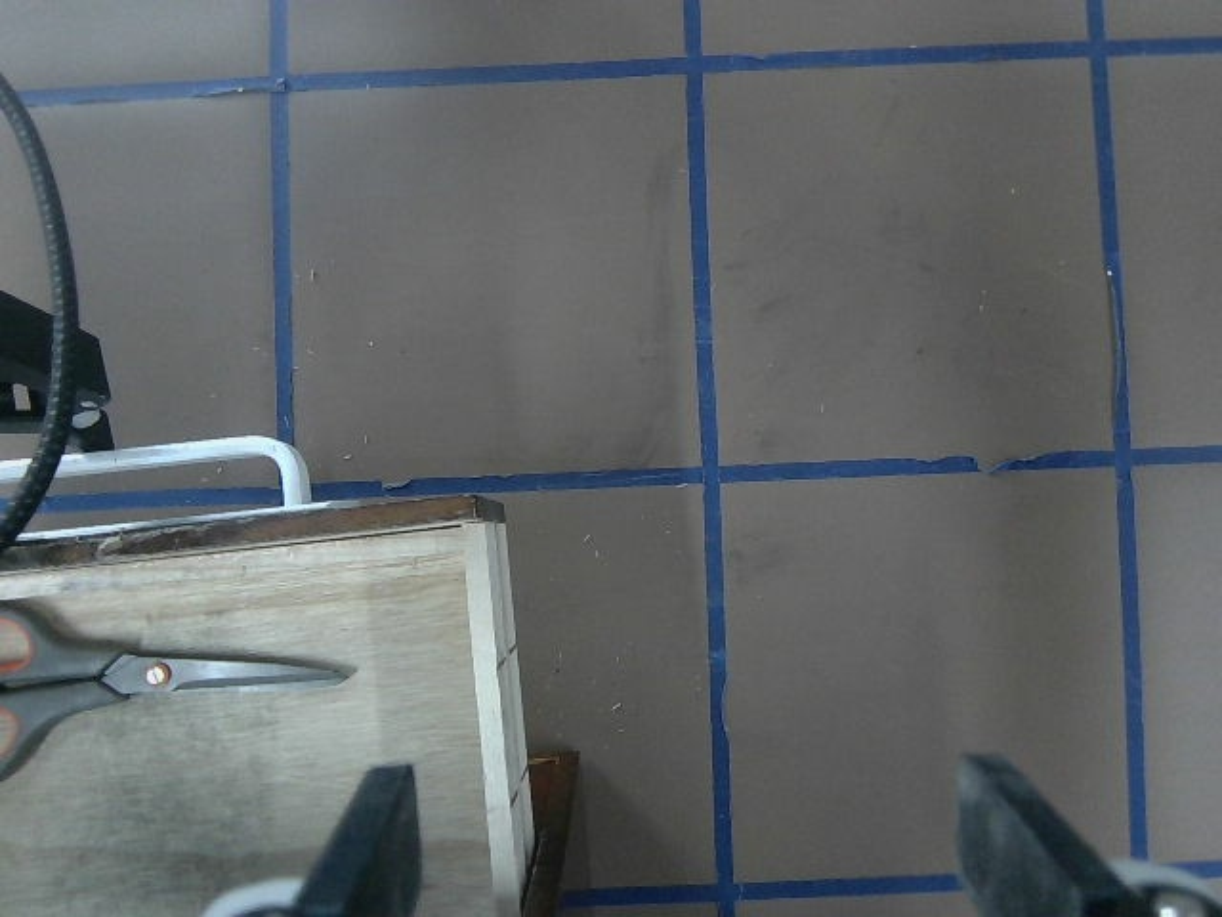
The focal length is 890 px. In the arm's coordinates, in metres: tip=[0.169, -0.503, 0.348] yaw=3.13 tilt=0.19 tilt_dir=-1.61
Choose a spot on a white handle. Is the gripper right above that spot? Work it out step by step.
White handle: at (291, 467)
Where the gripper would land: (640, 613)
Error right in the picture ~ -0.165 m
Error up in the picture ~ 0.081 m
Picture right, in the arm's axes = (cos(yaw), sin(yaw)) = (cos(3.13), sin(3.13)) = (-1.000, 0.012)
Picture up, in the arm's axes = (-sin(yaw), cos(yaw)) = (-0.012, -1.000)
Move = error right * picture right + error up * picture up = -0.165 * (-1.000, 0.012) + 0.081 * (-0.012, -1.000) = (0.164, -0.083) m
New position = tip + move = (0.169, -0.503) + (0.164, -0.083) = (0.333, -0.586) m
Length of the move = sqrt(0.164**2 + (-0.083)**2) = 0.184 m
Lined up (within 0.02 m)? 0.184 >= 0.02, so no
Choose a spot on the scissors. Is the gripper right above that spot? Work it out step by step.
Scissors: at (58, 677)
Where the gripper would land: (640, 613)
Error right in the picture ~ -0.214 m
Error up in the picture ~ -0.001 m
Picture right, in the arm's axes = (cos(yaw), sin(yaw)) = (cos(3.13), sin(3.13)) = (-1.000, 0.012)
Picture up, in the arm's axes = (-sin(yaw), cos(yaw)) = (-0.012, -1.000)
Move = error right * picture right + error up * picture up = -0.214 * (-1.000, 0.012) + (-0.001) * (-0.012, -1.000) = (0.214, -0.002) m
New position = tip + move = (0.169, -0.503) + (0.214, -0.002) = (0.383, -0.505) m
Length of the move = sqrt(0.214**2 + (-0.002)**2) = 0.214 m
Lined up (within 0.02 m)? 0.214 >= 0.02, so no
